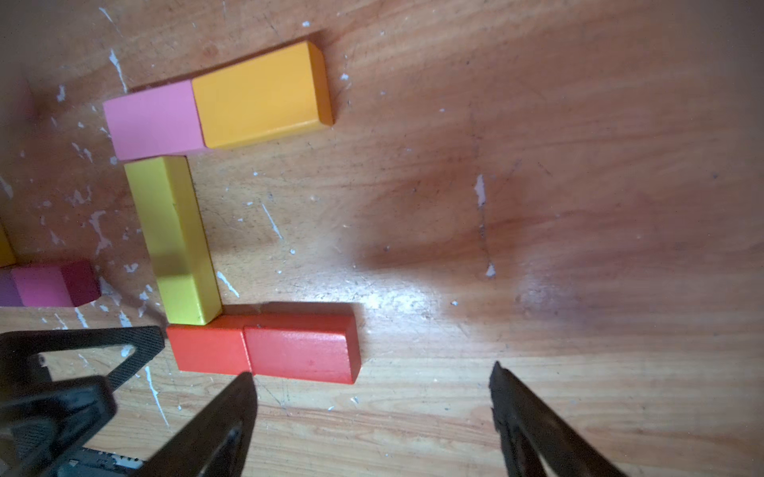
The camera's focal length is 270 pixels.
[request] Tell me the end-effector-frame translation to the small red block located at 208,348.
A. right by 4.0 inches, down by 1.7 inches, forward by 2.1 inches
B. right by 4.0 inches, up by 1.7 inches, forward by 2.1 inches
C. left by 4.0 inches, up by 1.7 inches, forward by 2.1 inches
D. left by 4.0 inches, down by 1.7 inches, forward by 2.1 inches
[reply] D.
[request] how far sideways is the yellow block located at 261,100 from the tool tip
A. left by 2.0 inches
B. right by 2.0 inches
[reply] A.
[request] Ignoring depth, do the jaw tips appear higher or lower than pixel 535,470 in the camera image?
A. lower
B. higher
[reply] B.
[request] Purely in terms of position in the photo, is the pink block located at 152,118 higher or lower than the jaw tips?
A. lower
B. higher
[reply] B.
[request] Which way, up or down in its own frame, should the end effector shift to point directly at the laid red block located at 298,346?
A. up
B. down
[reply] B.
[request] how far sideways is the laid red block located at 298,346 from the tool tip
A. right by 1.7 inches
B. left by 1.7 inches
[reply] B.
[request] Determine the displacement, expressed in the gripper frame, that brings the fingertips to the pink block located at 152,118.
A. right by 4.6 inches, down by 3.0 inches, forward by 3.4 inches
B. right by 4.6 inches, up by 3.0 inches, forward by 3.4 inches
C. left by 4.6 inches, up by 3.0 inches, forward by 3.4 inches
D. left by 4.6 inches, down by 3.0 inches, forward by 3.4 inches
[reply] C.
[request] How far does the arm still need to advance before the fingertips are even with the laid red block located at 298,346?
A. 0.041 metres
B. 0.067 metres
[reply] A.
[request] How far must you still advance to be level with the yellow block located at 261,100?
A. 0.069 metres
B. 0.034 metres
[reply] A.
